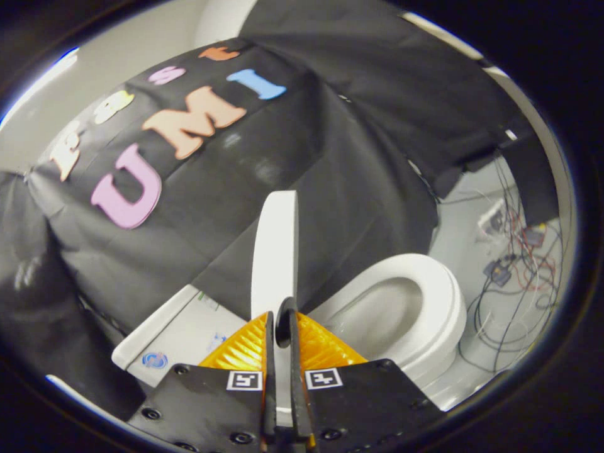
> Roughly how far is the white tank near (175, 336) from the point at (255, 377) in the actual scene? Reply in plain English.
Estimated: 0.379 m.
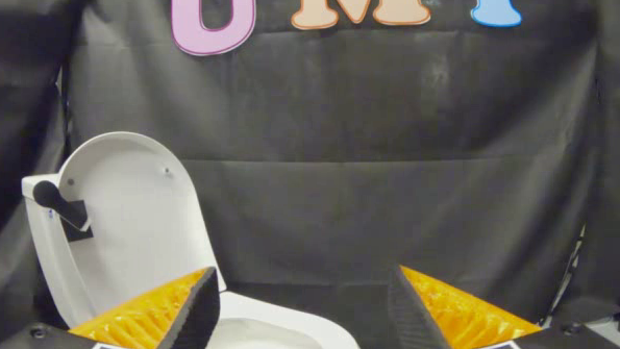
> Roughly how far is the black handle near (57, 202) from the point at (559, 174) in the actual scene? Reply in plain English.
Estimated: 1.080 m.
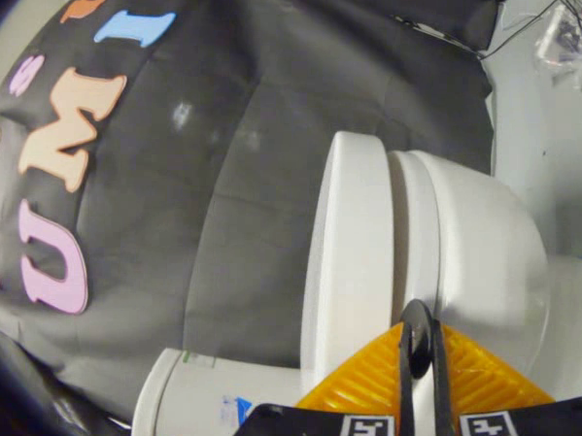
> Roughly how far is the point at (265, 118) from the point at (245, 246) in the actual scene? Reply in plain English.
Estimated: 0.365 m.
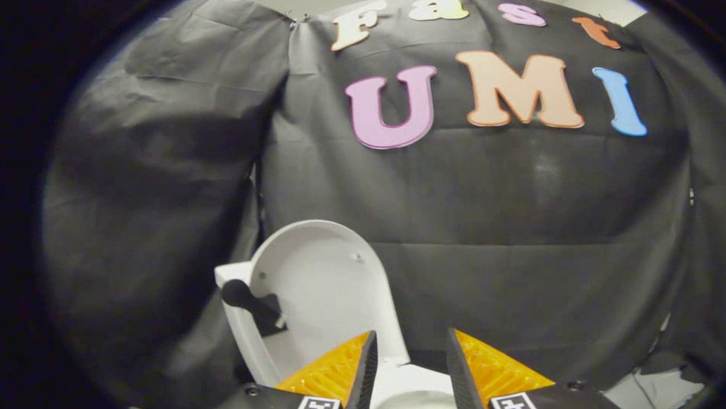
> Roughly how far is the cloth wall near (531, 258) from the small black handle near (252, 304) in the actual scene? Reply in plain English.
Estimated: 0.671 m.
